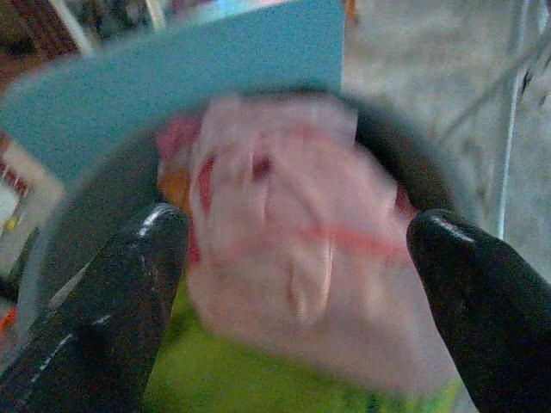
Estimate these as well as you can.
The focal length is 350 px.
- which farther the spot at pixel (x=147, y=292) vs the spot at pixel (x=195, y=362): spot at pixel (x=195, y=362)
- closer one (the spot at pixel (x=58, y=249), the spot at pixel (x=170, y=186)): spot at pixel (x=58, y=249)
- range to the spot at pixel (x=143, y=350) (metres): 0.070
